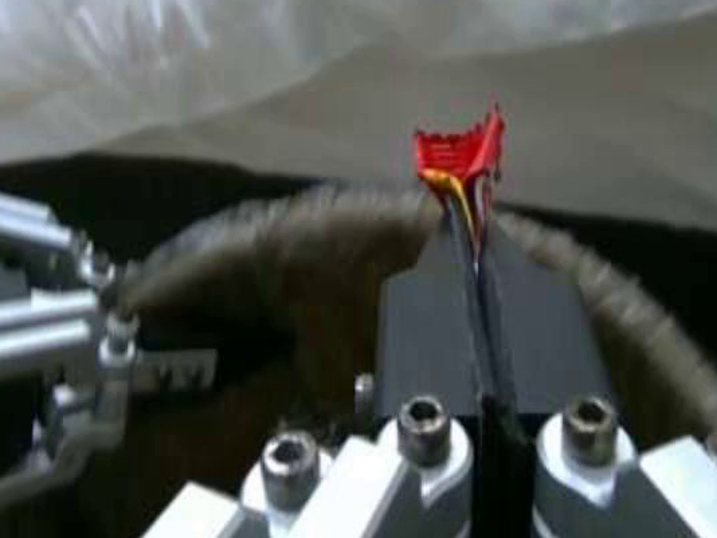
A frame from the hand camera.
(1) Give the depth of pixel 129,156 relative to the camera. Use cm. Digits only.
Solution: 57.1
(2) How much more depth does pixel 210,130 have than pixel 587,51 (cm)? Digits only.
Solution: 17.3
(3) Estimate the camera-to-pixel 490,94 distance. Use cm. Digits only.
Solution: 36.8
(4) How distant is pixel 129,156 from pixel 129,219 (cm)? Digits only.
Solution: 6.8
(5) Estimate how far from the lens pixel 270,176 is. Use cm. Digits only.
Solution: 50.2
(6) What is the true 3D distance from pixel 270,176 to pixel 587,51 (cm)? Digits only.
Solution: 25.6
